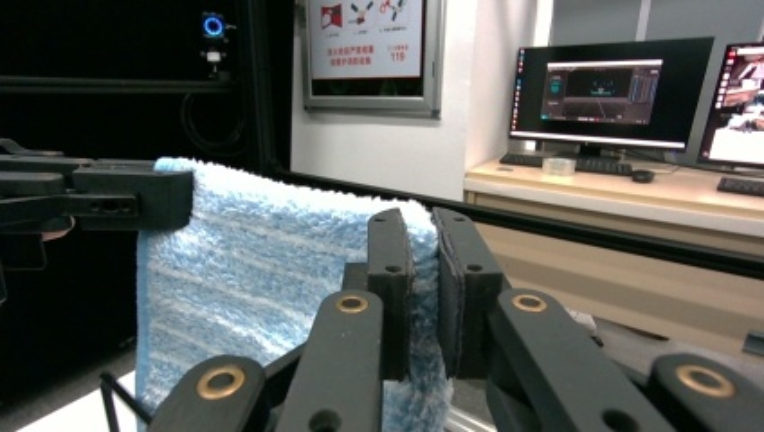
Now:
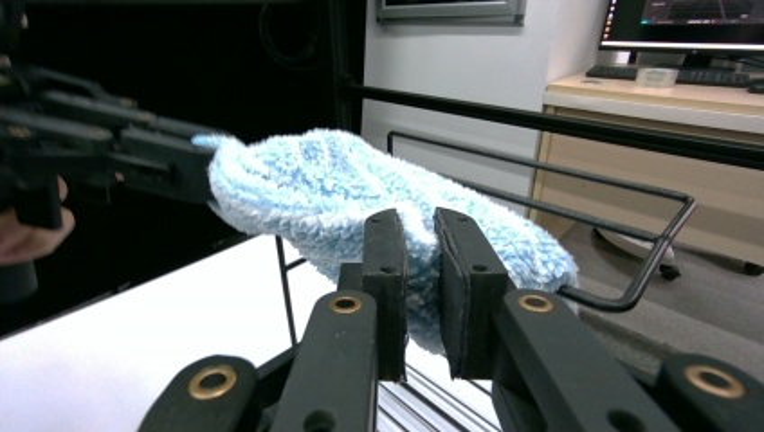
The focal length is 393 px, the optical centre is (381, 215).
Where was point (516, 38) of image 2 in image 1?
[434, 130]
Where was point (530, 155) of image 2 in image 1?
hidden
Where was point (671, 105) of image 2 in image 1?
[574, 193]
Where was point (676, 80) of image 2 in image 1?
[575, 168]
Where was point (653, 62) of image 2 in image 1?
[555, 150]
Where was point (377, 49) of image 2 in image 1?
[304, 136]
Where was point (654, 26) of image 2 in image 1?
[552, 121]
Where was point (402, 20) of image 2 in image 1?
[329, 109]
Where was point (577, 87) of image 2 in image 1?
[493, 175]
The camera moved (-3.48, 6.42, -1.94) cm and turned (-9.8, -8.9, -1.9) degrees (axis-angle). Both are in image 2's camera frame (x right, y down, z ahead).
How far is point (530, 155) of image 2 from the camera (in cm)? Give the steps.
Same point in image 1: hidden, so can't triangulate
Depth ≈ 139.2 cm
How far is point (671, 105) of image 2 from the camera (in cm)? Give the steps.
Same point in image 1: (574, 193)
Lens distortion: small
Corrected for the turn = (574, 193) rotated by (9.8, 8.9, 1.9) degrees = (665, 127)
Parallax in y = 127 − 105 = 22 px
Pixels from centre = 127 − 215 = -88 px
Depth = (focal length × move down − pixels from centre × move ahead) / parallax = (393 × 6.42 − (-88) × (-1.94)) / 22 = (2523.06 − 170.72) / 22 = 2352.34 / 22 = 106.9 cm
